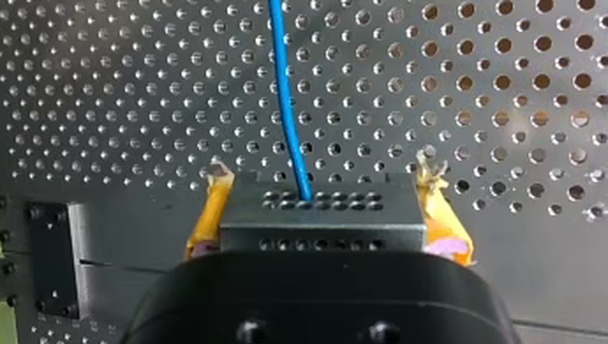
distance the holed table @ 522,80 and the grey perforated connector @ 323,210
21.6 centimeters

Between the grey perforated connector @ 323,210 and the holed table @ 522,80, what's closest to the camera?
The grey perforated connector

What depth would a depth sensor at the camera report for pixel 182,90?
37.5 centimeters

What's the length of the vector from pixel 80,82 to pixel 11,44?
7.4 centimeters

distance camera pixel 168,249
40.6 centimeters

